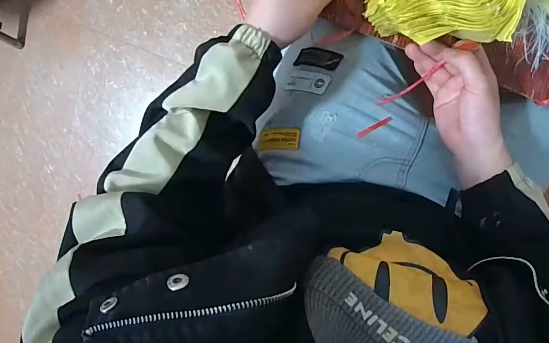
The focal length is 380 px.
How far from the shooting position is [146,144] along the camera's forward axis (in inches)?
14.08

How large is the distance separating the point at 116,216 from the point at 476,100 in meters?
0.368

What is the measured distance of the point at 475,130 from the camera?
0.353 metres

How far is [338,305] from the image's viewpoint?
24.3cm

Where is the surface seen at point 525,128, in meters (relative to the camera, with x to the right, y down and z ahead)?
(0.347, -0.050, 0.443)

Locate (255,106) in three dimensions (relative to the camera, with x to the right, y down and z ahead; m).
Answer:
(-0.019, -0.063, 0.371)

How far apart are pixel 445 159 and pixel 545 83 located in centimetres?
19.3

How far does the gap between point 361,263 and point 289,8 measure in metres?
0.249

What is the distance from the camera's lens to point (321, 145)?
0.454 meters

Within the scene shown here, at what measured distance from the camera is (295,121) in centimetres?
46.7

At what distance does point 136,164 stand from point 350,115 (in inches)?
10.21

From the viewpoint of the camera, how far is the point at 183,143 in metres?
0.361

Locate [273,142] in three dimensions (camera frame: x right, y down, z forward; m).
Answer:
(-0.001, -0.037, 0.477)

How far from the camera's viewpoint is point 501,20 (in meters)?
0.312

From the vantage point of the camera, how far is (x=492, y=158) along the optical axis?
1.160 feet

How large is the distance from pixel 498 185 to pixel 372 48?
9.36 inches

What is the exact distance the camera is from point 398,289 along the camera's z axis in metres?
0.263

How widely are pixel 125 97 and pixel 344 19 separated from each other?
2.401 ft
